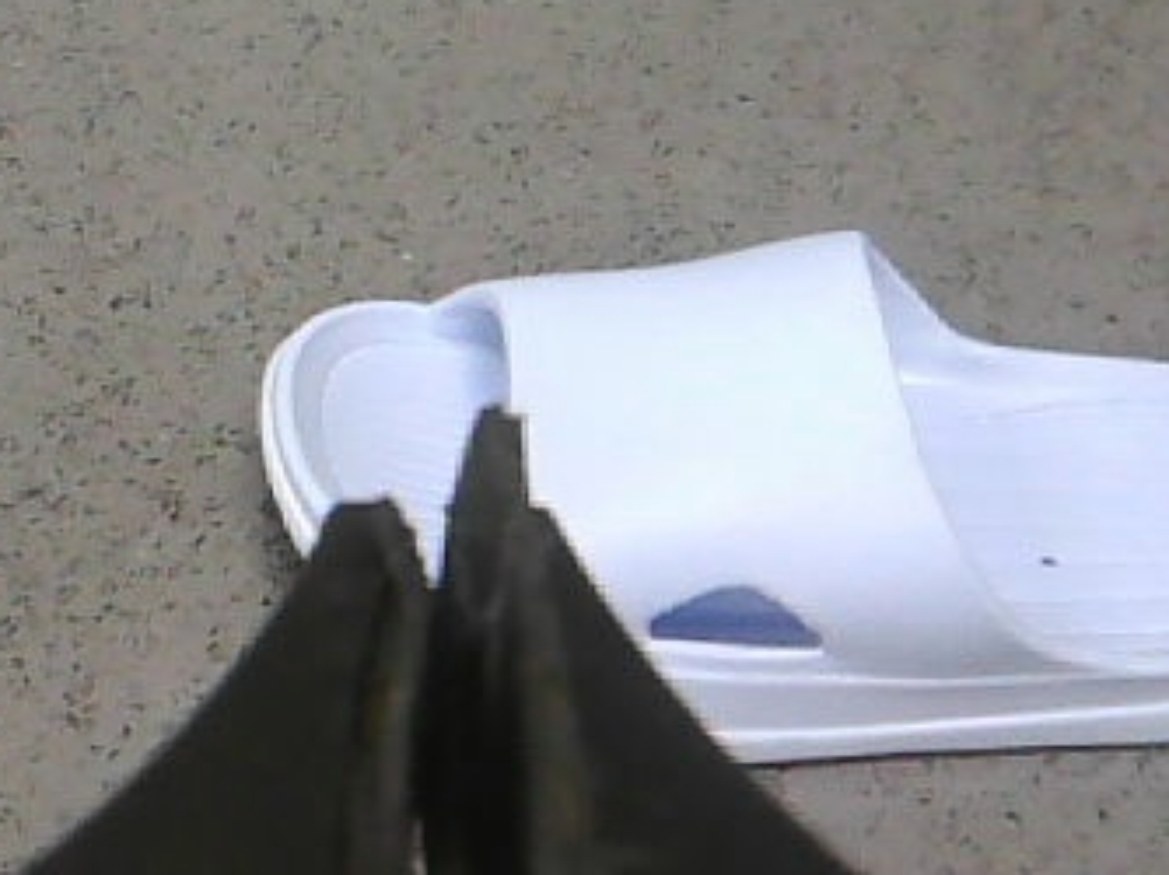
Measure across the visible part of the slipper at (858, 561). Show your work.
Real size ≈ 9.8 cm
Opposite edges: (842, 236), (868, 750)
Apparent size = sqrt((868 - 842)^2 + (750 - 236)^2) = 515 px
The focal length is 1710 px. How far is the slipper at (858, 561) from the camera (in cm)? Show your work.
Distance = focal length * real size / apparent size = 1710 * 9.8 / 515 = 32.5 cm
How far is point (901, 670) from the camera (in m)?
0.309
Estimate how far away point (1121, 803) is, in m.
0.322
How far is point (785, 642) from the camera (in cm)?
30.9
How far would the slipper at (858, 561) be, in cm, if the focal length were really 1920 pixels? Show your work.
Distance = focal length * real size / apparent size = 1920 * 9.8 / 515 = 36.5 cm
